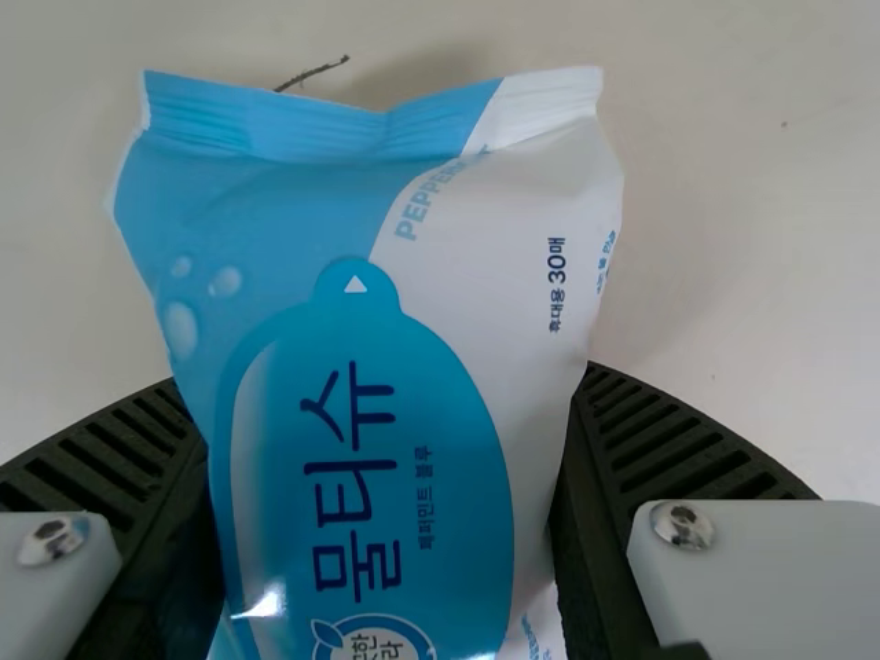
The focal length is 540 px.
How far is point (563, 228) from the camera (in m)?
0.084
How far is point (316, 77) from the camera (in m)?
0.119
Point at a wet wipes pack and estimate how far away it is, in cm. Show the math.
Position in the image: (374, 282)
Edges: (171, 363), (585, 363)
Span in pixels = 585 − 171 = 414 px
True span ≈ 6.6 cm
Depth = focal length × true span / span in pixels = 540 × 6.6 / 414 = 8.6 cm
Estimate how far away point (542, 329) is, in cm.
8.5
